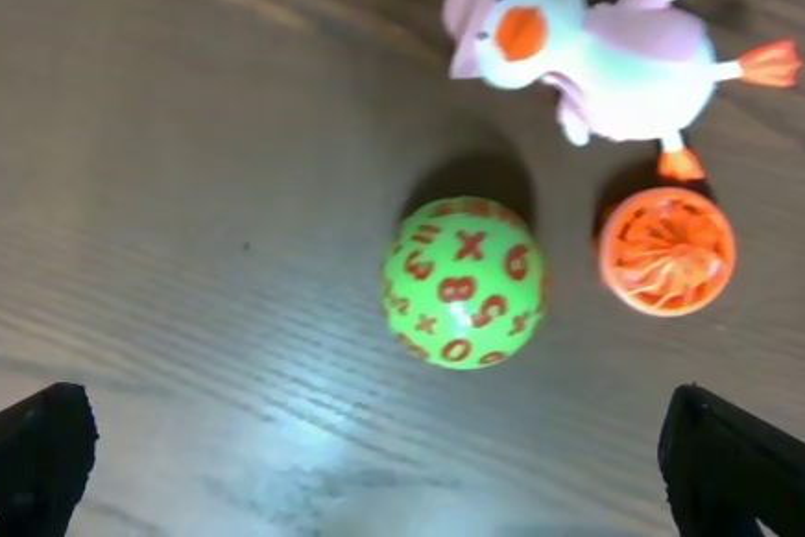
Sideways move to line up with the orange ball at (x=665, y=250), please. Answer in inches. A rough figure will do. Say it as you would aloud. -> right by five inches
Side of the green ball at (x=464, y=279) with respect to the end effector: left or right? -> right
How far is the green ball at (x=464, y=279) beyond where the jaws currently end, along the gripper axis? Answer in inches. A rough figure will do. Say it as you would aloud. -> four inches
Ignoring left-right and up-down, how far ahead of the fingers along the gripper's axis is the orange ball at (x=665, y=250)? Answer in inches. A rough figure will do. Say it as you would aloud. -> five inches
